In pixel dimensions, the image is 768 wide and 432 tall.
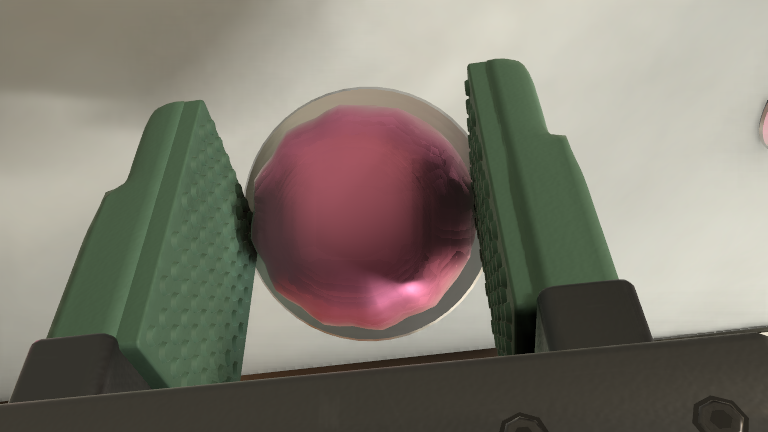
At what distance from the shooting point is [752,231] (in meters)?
0.329

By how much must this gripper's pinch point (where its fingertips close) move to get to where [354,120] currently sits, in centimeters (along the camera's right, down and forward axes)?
(0.1, -0.6, -0.7)

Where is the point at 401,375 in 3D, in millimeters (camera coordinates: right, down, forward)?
(2, 16, 67)

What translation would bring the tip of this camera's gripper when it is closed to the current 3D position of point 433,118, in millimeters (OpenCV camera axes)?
(17, -10, 13)

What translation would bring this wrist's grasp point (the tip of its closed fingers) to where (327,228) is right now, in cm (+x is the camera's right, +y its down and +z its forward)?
(-0.4, 1.4, -1.2)

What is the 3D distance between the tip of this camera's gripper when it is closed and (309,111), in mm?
22

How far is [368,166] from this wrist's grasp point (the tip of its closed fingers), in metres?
0.013

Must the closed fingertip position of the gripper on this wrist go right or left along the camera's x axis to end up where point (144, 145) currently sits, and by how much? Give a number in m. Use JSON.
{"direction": "left", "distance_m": 0.034}

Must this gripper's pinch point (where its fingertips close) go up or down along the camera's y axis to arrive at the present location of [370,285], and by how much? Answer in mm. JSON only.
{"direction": "down", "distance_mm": 24}

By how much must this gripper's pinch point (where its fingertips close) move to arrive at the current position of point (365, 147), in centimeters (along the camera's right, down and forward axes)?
(0.3, -0.1, -1.2)

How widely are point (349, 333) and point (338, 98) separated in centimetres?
5.3

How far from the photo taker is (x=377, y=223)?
118 mm

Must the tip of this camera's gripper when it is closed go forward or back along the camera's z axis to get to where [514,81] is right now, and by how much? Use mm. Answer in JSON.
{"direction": "back", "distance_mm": 22}

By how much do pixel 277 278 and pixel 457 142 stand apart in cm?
5.0

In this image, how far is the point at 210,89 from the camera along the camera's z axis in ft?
0.572

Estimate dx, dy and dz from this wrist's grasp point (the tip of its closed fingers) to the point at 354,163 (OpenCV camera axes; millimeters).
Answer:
(1, 2, -12)

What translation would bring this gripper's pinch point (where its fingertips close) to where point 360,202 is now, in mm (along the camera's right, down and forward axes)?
(2, 9, -13)

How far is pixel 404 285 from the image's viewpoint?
0.120 meters

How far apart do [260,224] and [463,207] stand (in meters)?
0.039

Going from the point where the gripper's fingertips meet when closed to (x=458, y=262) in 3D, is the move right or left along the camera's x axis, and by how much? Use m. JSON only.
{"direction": "right", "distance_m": 0.021}
